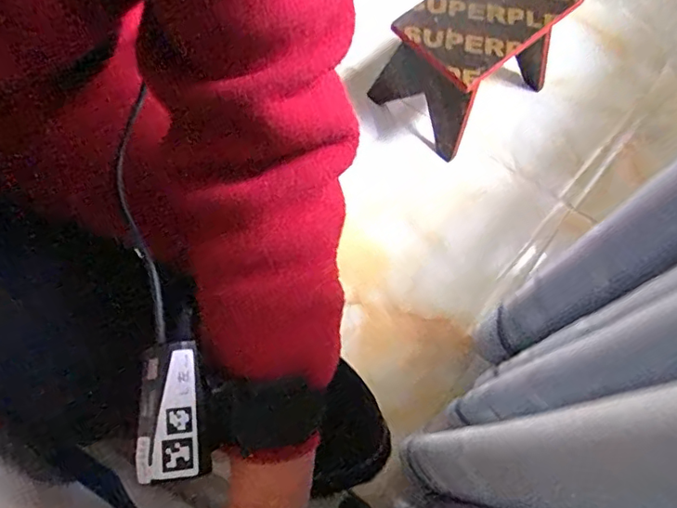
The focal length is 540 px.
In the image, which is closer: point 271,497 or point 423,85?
point 271,497

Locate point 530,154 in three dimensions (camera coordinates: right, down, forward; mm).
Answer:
(347, -179, 988)

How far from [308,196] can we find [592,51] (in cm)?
101.0

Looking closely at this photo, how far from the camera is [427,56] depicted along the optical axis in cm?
79.9

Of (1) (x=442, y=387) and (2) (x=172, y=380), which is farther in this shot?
(1) (x=442, y=387)

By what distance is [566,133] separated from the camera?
1.027 m

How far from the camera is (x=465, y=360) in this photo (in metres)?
0.800

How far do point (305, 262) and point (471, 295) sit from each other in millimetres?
607

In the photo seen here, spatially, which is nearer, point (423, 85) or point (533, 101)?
point (423, 85)

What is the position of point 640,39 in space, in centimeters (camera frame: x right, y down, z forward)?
(60.0, -42.7, 109.4)

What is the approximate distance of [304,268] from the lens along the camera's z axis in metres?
0.315

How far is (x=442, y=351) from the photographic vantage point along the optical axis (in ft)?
2.658

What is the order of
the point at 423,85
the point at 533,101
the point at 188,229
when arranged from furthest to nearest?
1. the point at 533,101
2. the point at 423,85
3. the point at 188,229

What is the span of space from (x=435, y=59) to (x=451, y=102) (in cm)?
10.7

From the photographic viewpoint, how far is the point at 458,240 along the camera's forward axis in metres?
0.928

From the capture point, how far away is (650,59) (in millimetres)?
1087

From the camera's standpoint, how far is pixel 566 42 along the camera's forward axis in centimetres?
113.8

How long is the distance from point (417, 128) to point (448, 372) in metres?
0.427

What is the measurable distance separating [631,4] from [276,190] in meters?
1.197

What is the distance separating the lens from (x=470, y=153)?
0.975 m

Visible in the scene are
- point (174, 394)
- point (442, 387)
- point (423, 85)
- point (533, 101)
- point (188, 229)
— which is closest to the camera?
point (174, 394)

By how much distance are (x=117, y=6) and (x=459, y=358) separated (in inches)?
25.43

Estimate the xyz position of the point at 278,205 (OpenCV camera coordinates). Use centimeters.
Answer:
(-3.5, -2.8, 31.3)
